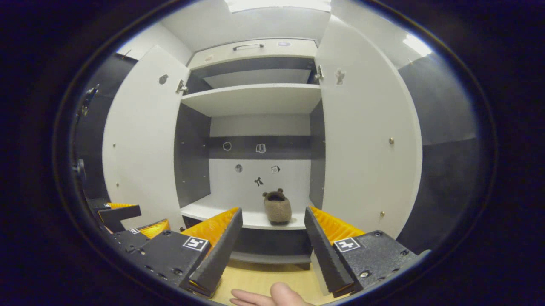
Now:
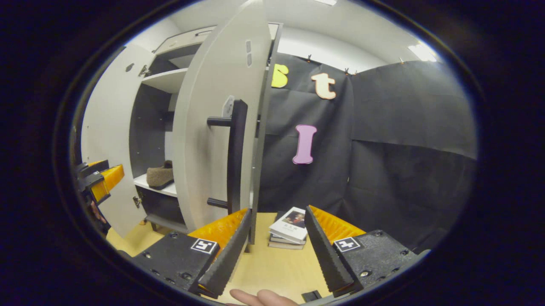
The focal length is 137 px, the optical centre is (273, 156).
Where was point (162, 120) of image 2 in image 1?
[206, 146]
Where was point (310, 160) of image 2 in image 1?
hidden
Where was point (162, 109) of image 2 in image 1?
[204, 135]
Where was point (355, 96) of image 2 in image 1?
hidden
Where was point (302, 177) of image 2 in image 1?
hidden
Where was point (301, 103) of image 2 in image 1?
hidden
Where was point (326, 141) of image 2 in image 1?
hidden
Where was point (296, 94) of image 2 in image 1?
hidden
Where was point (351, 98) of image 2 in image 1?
hidden
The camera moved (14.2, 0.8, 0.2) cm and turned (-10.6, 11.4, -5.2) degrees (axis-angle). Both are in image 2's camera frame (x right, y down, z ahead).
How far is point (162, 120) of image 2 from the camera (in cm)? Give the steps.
Same point in image 1: (206, 146)
Lens distortion: too large to triangulate
Depth by eye ≈ 51.4 cm
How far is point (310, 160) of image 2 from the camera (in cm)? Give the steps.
Same point in image 1: hidden, so can't triangulate
Depth by eye ≈ 111.7 cm
